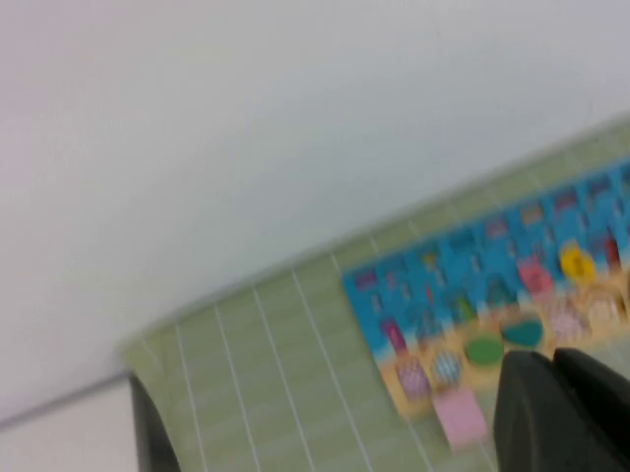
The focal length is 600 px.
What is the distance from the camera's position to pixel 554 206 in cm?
61.7

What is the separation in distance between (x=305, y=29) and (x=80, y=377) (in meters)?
0.477

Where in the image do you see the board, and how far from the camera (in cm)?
[433,266], 61.1 cm

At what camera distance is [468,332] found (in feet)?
1.829

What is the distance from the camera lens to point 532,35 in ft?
1.817

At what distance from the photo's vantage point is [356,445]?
526 mm

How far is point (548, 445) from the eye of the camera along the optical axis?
0.264 ft

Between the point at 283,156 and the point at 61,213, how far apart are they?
0.201 meters

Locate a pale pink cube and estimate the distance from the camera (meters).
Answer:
[460, 418], 0.511 meters

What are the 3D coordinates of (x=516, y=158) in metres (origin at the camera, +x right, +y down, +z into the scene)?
(0.222, -0.093, 0.671)

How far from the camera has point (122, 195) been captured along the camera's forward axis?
0.529 m

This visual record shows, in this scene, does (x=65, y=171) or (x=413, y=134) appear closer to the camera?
(x=65, y=171)

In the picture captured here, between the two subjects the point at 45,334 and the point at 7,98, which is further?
the point at 45,334

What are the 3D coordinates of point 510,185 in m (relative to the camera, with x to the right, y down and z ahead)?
(0.210, -0.061, 0.654)

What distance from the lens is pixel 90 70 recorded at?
43.7 centimetres

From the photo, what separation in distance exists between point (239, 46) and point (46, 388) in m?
0.467

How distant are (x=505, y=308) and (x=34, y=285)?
0.444 meters

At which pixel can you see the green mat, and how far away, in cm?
(246, 373), 59.7 cm

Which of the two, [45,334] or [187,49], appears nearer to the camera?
[187,49]

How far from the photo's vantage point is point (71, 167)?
1.613 ft
